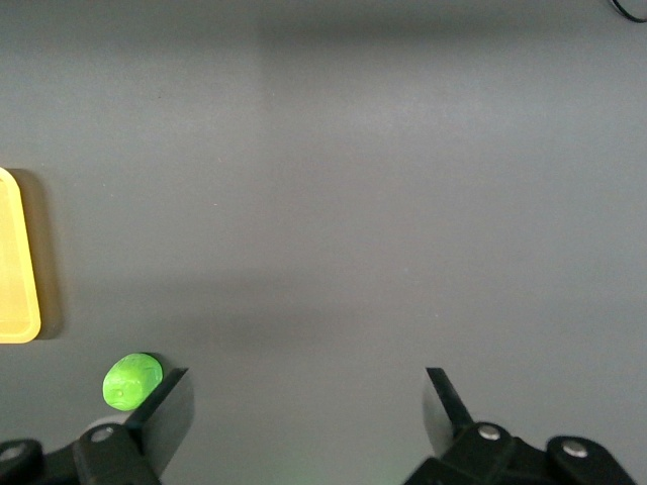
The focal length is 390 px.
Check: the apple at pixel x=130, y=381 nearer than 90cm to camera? yes
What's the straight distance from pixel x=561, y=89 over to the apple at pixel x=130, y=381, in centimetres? approx. 72.6cm
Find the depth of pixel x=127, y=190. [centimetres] approx. 56.5cm
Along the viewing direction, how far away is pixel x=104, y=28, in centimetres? approx. 52.3cm
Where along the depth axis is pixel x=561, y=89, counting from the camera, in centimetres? approx. 52.3cm
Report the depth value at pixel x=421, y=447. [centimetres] approx. 63.3cm
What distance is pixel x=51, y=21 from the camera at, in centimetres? approx. 52.4cm
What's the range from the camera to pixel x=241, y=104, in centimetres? approx. 53.8cm
